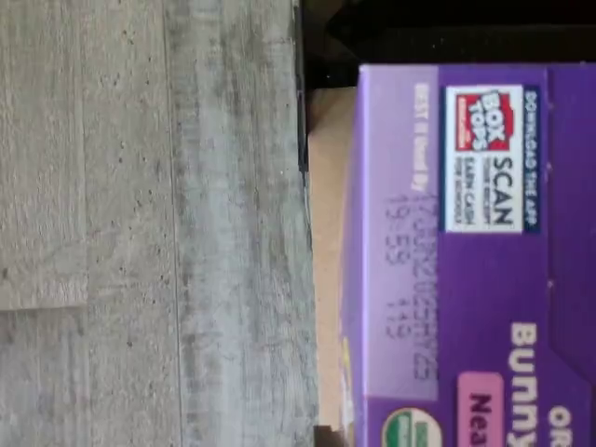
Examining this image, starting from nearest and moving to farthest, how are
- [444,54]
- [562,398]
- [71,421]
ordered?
[562,398], [444,54], [71,421]

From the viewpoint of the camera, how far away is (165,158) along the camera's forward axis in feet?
1.218

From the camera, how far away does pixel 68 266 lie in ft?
1.200

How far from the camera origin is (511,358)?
9.2 cm

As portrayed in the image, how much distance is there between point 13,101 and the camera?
1.222 ft

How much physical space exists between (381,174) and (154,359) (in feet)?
0.994

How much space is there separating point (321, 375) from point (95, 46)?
260 millimetres

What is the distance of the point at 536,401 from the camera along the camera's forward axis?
0.092 m

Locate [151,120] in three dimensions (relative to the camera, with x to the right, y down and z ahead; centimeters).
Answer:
(-10.2, -7.5, 37.2)

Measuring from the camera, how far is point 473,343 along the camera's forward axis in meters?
0.092

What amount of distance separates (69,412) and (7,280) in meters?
0.093

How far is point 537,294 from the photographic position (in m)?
0.092

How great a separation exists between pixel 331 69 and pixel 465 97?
195 millimetres

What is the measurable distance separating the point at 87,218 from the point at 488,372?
1.072 ft

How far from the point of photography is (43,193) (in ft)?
1.210

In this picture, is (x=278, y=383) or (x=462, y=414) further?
(x=278, y=383)

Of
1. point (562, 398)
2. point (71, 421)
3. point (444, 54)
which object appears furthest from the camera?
point (71, 421)

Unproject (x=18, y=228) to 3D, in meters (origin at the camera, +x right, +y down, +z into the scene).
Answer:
(-0.187, -0.003, 0.367)

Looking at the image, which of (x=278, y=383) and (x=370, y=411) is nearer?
(x=370, y=411)

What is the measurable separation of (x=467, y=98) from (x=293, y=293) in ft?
0.923

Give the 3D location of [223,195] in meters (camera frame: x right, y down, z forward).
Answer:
(-0.055, -0.025, 0.370)

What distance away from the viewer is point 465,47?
0.244 meters
